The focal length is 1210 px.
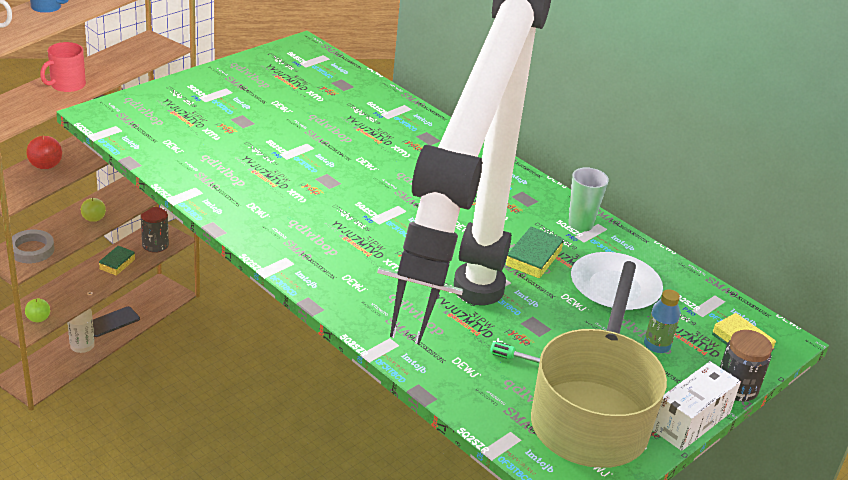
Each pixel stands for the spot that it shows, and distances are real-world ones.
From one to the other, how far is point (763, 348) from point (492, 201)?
20.07 inches

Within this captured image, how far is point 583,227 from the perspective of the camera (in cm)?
238.5

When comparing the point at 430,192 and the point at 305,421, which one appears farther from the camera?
the point at 305,421

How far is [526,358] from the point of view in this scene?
6.726ft

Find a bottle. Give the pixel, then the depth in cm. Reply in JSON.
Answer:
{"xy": [663, 322], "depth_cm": 207.5}

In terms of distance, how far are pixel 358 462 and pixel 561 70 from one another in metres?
1.118

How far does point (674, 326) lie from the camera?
2.084 m

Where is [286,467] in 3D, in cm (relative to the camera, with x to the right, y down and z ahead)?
(-34.9, 57.8, 306.4)

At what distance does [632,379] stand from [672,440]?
12.0 cm

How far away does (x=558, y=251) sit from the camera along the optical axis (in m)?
2.311

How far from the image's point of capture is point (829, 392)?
2.625 metres

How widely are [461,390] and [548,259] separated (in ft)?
1.262

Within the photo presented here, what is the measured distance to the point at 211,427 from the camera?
3151mm

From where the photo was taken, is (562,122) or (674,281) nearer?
(674,281)

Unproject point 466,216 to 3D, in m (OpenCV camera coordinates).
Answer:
(0.084, -0.047, 2.395)

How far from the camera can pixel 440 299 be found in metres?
2.176

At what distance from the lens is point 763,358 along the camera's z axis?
1.976m

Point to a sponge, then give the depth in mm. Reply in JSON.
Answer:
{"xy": [534, 252], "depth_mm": 2271}

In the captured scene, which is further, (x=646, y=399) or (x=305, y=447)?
(x=305, y=447)
